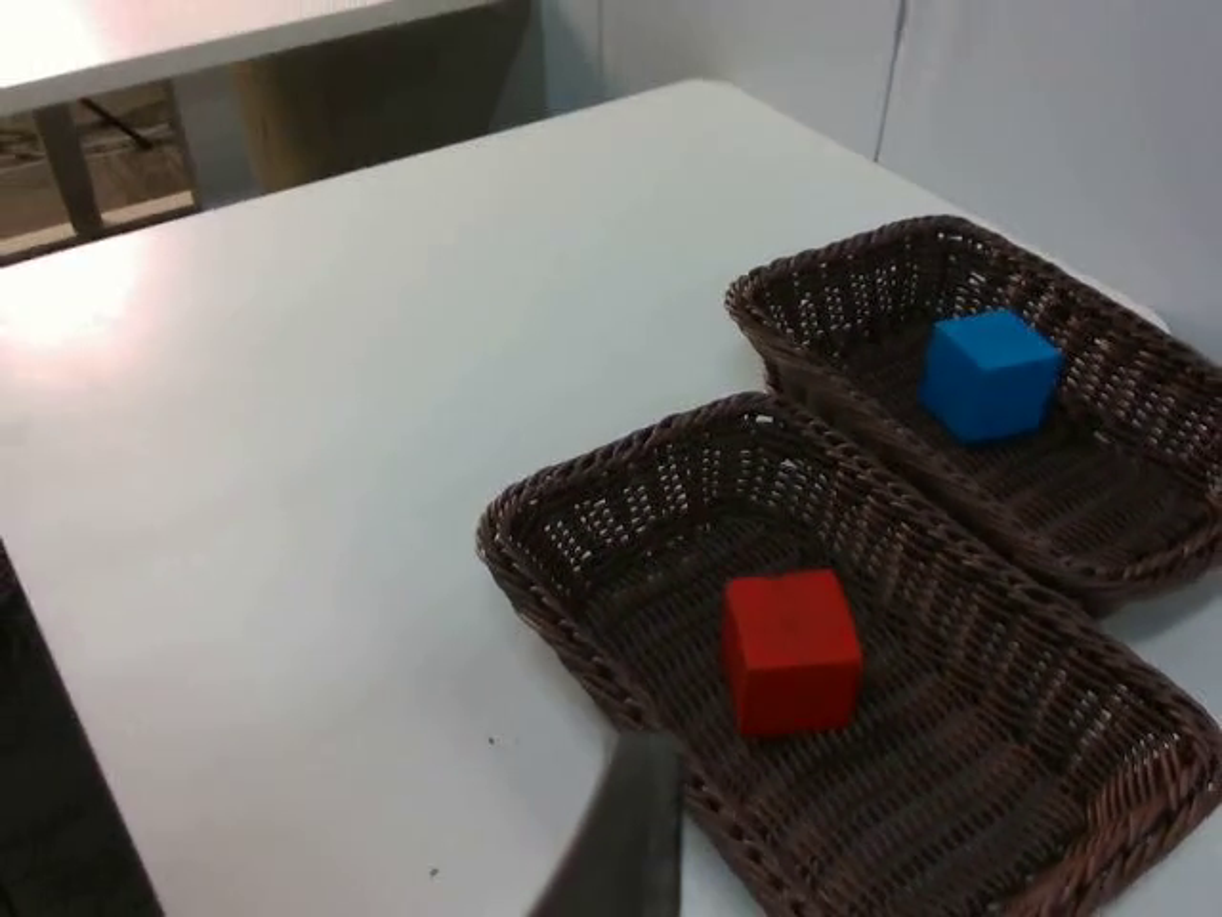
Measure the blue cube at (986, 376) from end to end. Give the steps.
True span: about 7.4 cm
Opposite edges: (921, 389), (1060, 363)
Span in pixels = sqrt((1060 - 921)^2 + (389 - 363)^2) = 141 px
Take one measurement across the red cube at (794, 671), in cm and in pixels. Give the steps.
True span: about 6.6 cm
Opposite edges: (783, 576), (801, 729)
Span in pixels = sqrt((801 - 783)^2 + (729 - 576)^2) = 154 px
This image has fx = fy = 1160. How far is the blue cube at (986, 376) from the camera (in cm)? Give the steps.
Depth = focal length * true span / span in pixels = 1160 * 7.4 / 141 = 60.9 cm
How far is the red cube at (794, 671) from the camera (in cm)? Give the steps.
Depth = focal length * true span / span in pixels = 1160 * 6.6 / 154 = 49.7 cm
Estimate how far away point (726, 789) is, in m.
0.486
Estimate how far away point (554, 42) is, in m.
1.250
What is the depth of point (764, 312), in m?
0.678
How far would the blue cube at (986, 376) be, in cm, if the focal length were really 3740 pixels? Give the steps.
Depth = focal length * true span / span in pixels = 3740 * 7.4 / 141 = 196.3 cm
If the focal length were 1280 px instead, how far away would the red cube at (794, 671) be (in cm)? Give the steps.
Depth = focal length * true span / span in pixels = 1280 * 6.6 / 154 = 54.9 cm
